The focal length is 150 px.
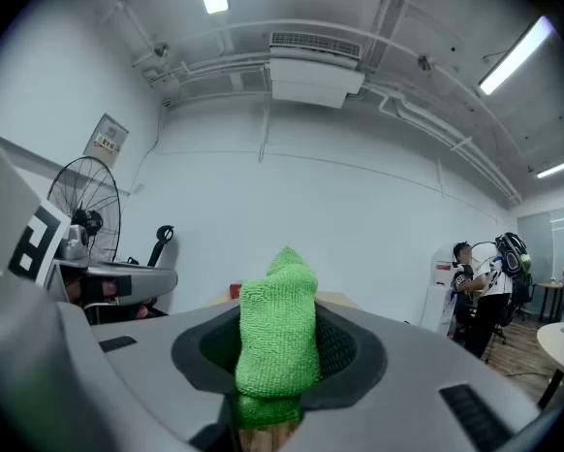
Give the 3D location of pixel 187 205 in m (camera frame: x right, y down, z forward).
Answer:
(-1.170, -0.261, 1.634)

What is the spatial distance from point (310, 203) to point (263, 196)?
1.728ft

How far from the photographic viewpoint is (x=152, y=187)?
1700 mm

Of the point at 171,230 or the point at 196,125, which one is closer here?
the point at 171,230

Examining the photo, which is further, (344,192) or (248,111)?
(248,111)

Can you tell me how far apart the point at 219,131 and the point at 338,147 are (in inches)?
64.55

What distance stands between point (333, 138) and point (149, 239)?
9.185 ft

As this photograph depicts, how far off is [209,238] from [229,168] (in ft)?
2.85

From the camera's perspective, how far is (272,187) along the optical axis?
5.310 ft

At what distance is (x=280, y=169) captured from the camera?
1655mm

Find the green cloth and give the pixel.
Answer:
(277, 324)

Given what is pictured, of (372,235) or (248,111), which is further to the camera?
(248,111)

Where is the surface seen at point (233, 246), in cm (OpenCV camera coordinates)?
(-52.6, 22.3, 152.7)

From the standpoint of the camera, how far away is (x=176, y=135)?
1.82m

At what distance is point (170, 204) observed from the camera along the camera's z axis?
1.65m

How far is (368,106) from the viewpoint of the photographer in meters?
1.78

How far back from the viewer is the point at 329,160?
65.43 inches

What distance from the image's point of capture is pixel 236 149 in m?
1.72
